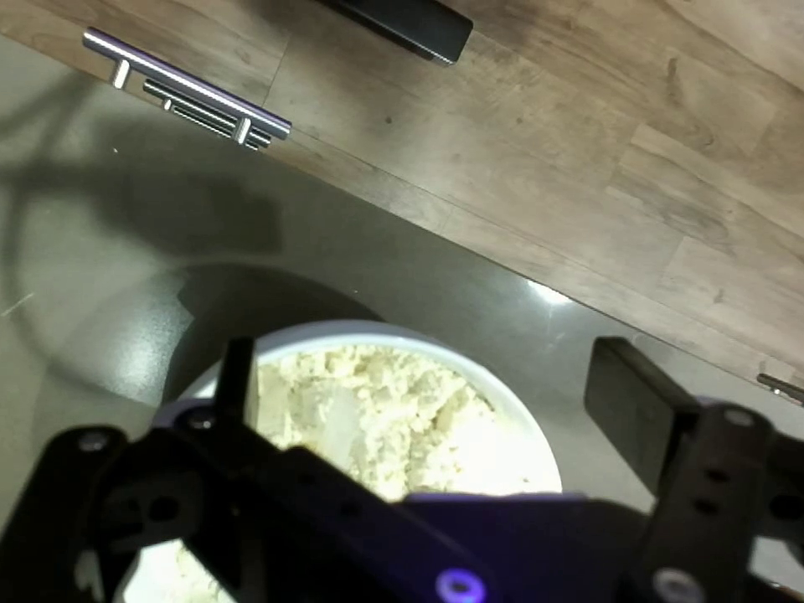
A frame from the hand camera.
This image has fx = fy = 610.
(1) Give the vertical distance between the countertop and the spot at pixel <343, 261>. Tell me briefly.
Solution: It's 0.0 cm up.
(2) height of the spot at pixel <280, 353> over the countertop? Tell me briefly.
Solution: Its height is 6.5 cm.
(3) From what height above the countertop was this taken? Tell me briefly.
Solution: It's 26.6 cm up.
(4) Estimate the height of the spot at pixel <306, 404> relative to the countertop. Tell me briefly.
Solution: It's 6.6 cm up.
